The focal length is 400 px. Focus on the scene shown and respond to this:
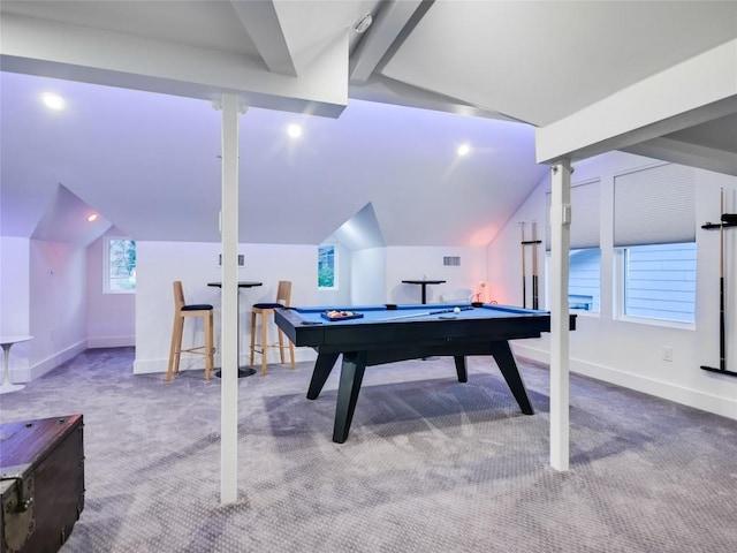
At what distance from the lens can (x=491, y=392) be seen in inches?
154

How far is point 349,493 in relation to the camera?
216 centimetres

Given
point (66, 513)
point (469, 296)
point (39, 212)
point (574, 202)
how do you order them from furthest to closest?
point (469, 296) > point (574, 202) > point (39, 212) > point (66, 513)

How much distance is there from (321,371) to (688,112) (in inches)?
118

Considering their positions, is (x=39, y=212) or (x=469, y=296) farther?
(x=469, y=296)

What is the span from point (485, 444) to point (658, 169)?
318 centimetres

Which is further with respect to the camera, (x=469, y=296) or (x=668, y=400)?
(x=469, y=296)

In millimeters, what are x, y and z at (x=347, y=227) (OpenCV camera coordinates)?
(-338, -777, 6434)

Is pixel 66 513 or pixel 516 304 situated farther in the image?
pixel 516 304

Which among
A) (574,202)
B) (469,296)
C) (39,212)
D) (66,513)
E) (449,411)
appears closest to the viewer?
(66,513)

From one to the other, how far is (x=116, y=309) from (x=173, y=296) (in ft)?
6.76

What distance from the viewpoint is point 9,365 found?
4184mm

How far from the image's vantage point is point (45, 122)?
11.2 feet

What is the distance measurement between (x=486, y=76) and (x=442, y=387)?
2.94 meters

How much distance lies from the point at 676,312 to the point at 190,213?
201 inches

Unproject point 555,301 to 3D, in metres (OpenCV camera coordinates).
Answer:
(1.12, 0.15, 2.42)

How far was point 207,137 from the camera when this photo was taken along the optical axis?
3820mm

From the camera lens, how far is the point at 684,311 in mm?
3795

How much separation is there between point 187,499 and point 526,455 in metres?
2.01

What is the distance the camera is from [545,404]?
3.54 m

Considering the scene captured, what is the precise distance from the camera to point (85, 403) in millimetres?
3570

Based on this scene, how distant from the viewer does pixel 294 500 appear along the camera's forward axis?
2.08m

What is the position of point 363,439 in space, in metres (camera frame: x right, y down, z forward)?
(-0.04, 1.15, 2.85)
